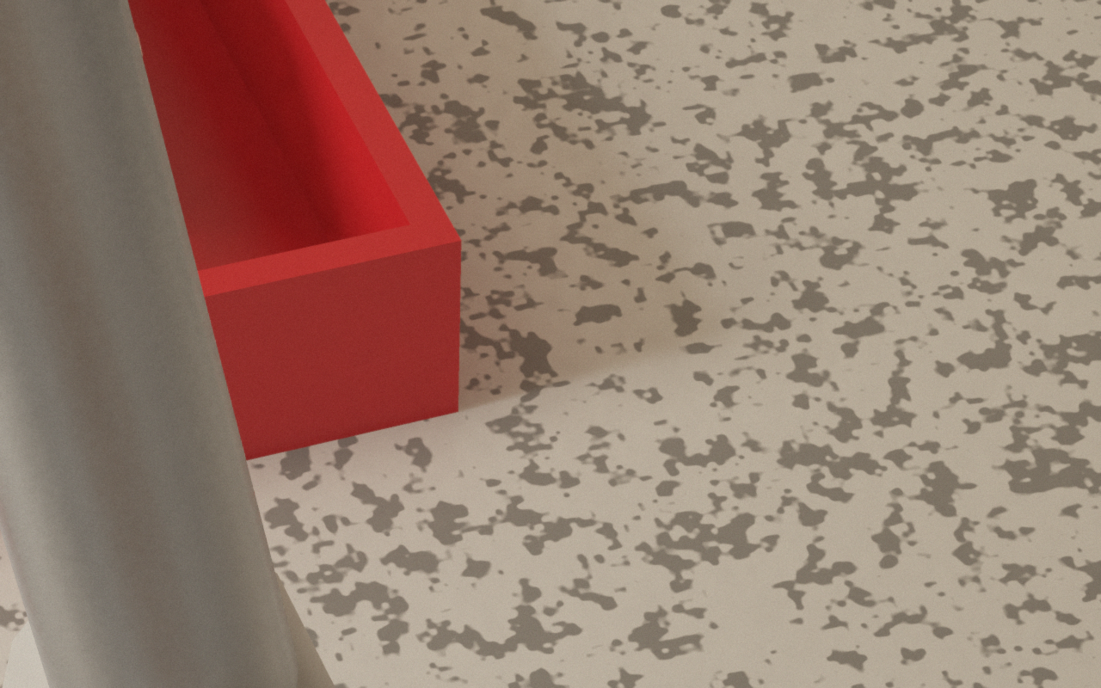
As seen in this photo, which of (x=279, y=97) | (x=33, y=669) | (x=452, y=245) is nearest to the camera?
(x=33, y=669)

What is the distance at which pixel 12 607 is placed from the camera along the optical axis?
1.628 m

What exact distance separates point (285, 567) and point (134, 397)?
36.9 centimetres

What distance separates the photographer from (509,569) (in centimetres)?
164.7

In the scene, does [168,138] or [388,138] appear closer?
[388,138]

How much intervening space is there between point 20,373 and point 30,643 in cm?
17.4

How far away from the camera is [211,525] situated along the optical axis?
4.348 feet

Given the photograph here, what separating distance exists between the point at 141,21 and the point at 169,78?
1.42 inches

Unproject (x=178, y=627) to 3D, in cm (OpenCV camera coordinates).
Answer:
(-9.9, 7.5, 133.9)

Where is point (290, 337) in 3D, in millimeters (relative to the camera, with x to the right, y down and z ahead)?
(-85, -2, 1656)

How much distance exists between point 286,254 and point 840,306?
21.4cm

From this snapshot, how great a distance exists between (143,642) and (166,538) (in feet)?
0.122

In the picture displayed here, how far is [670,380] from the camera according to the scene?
172.1 cm

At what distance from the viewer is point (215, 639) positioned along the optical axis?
1349mm

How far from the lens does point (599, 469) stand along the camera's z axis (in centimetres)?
168.5

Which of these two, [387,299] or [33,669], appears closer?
[33,669]

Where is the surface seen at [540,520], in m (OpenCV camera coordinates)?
(-0.003, 0.058, 1.665)

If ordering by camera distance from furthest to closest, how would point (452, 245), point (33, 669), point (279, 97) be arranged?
point (279, 97) > point (452, 245) > point (33, 669)

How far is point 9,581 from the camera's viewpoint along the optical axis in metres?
1.637

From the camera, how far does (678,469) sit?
66.39 inches

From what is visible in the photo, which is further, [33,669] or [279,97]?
[279,97]

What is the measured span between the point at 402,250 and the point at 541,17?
0.804ft

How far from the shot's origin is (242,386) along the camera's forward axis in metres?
1.662
